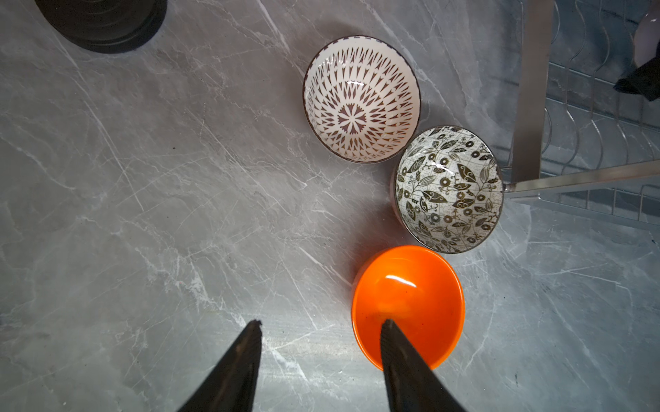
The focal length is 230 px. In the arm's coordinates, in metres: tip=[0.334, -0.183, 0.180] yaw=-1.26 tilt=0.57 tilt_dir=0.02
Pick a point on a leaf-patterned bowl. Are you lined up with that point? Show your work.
Leaf-patterned bowl: pixel (448, 189)
Going straight down, the gripper lands at: (297, 263)
Offset right in the picture ≈ 0.174 m
Offset up in the picture ≈ 0.077 m
Picture right, in the arm's axes = (cos(yaw), sin(yaw)) = (cos(-1.26), sin(-1.26)) = (0.306, -0.952)
Picture up, in the arm's axes = (-sin(yaw), cos(yaw)) = (0.952, 0.306)
Move = offset right * picture right + offset up * picture up = 0.174 * (0.306, -0.952) + 0.077 * (0.952, 0.306) = (0.127, -0.142) m
New position = tip + move = (0.334, -0.183) + (0.127, -0.142) = (0.461, -0.325) m
Distance to move = sqrt(0.127^2 + (-0.142)^2) = 0.191 m
Lined up (within 0.02 m)? 0.191 >= 0.02, so no
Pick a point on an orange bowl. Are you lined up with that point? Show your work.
Orange bowl: pixel (411, 285)
Going straight down, the gripper lands at: (297, 263)
Offset right in the picture ≈ 0.120 m
Offset up in the picture ≈ -0.023 m
Picture right, in the arm's axes = (cos(yaw), sin(yaw)) = (cos(-1.26), sin(-1.26)) = (0.306, -0.952)
Picture up, in the arm's axes = (-sin(yaw), cos(yaw)) = (0.952, 0.306)
Move = offset right * picture right + offset up * picture up = 0.120 * (0.306, -0.952) + (-0.023) * (0.952, 0.306) = (0.015, -0.121) m
New position = tip + move = (0.334, -0.183) + (0.015, -0.121) = (0.349, -0.304) m
Distance to move = sqrt(0.015^2 + (-0.121)^2) = 0.122 m
Lined up (within 0.02 m)? 0.122 >= 0.02, so no
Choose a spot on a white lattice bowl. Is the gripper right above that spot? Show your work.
White lattice bowl: pixel (360, 100)
Going straight down, the gripper lands at: (297, 263)
Offset right in the picture ≈ 0.069 m
Offset up in the picture ≈ 0.168 m
Picture right, in the arm's axes = (cos(yaw), sin(yaw)) = (cos(-1.26), sin(-1.26)) = (0.306, -0.952)
Picture up, in the arm's axes = (-sin(yaw), cos(yaw)) = (0.952, 0.306)
Move = offset right * picture right + offset up * picture up = 0.069 * (0.306, -0.952) + 0.168 * (0.952, 0.306) = (0.181, -0.014) m
New position = tip + move = (0.334, -0.183) + (0.181, -0.014) = (0.515, -0.197) m
Distance to move = sqrt(0.181^2 + (-0.014)^2) = 0.182 m
Lined up (within 0.02 m)? 0.182 >= 0.02, so no
